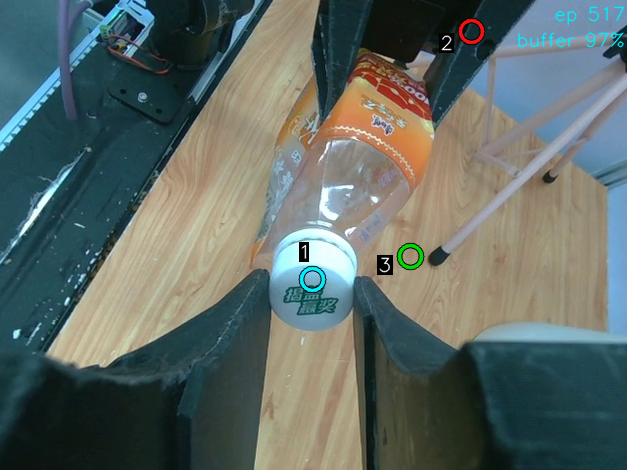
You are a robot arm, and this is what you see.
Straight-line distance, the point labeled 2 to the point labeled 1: 5.1 inches.
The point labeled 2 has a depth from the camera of 7.0 inches.
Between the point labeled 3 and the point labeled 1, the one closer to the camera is the point labeled 1.
